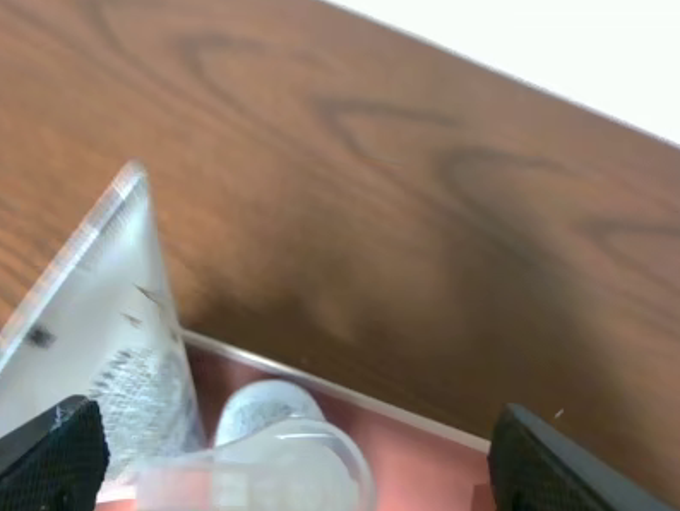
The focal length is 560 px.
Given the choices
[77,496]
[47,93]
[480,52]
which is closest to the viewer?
[77,496]

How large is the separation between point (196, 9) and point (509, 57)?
23.7cm

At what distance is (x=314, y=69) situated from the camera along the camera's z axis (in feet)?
1.323

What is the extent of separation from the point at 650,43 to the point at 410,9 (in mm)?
160

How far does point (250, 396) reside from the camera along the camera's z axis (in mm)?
218

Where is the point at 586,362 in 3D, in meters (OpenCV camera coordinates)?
(0.146, 0.063, 0.345)

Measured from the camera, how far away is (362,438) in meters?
0.301

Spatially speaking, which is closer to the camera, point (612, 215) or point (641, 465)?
point (641, 465)

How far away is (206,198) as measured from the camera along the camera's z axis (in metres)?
0.344

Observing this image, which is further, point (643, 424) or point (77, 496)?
point (643, 424)

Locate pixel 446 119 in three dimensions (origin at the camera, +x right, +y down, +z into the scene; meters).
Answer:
(0.075, -0.098, 0.405)

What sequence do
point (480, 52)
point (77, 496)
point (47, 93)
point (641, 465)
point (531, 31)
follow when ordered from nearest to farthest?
point (77, 496), point (641, 465), point (47, 93), point (531, 31), point (480, 52)

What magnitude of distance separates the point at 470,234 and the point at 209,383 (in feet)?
0.619

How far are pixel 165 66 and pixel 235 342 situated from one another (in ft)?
0.677

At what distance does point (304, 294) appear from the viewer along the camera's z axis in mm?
330

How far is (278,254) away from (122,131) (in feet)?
0.440

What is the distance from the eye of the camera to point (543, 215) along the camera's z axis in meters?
0.384

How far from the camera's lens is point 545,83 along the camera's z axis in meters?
0.426

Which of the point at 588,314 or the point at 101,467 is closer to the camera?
the point at 101,467

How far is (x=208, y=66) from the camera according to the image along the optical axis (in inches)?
15.25

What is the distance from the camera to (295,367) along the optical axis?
31.1 cm

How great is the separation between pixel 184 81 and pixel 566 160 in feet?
0.905

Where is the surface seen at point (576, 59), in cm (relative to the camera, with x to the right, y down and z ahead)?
(16.4, -13.7, 40.0)
